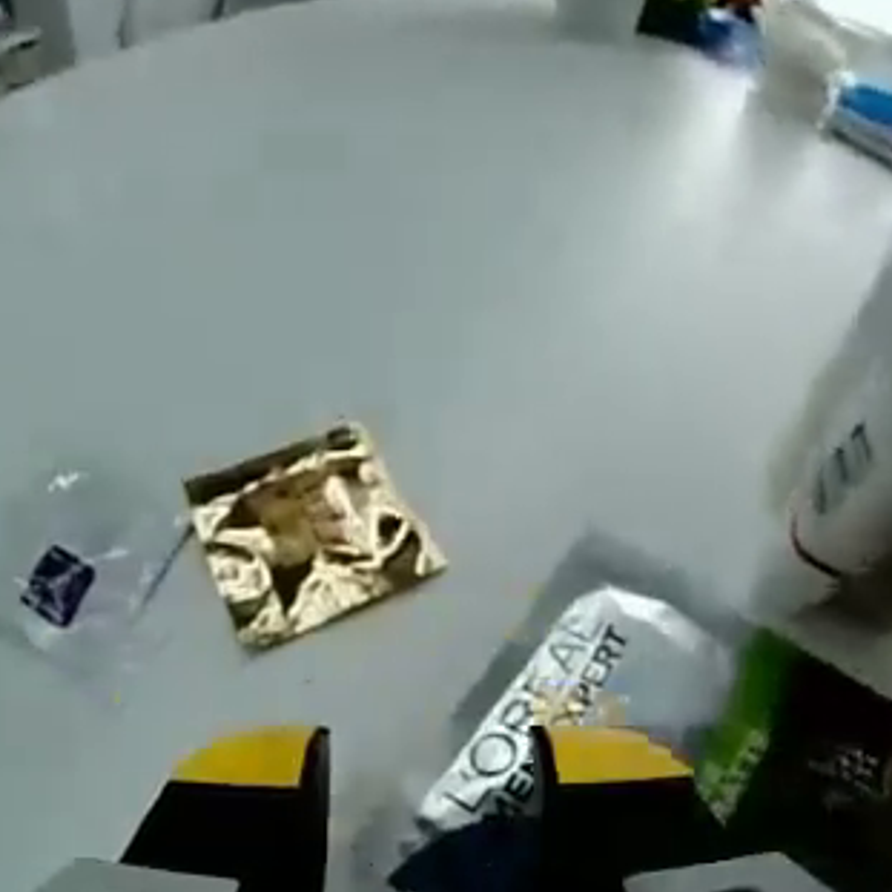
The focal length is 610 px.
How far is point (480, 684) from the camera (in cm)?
15.3
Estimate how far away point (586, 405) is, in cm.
21.6
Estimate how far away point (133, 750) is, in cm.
13.9
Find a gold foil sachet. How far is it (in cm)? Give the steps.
Location: (311, 537)
Edges: (209, 574), (396, 494)
Span in the image = sqrt((396 - 209)^2 + (574 - 494)^2) = 203 px
Physical span: about 6.3 cm
Depth = focal length * physical span / span in the image = 610 * 6.3 / 203 = 18.9 cm
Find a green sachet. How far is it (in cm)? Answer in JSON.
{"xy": [824, 767], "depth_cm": 12.7}
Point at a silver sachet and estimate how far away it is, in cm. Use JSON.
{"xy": [566, 709], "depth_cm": 14.6}
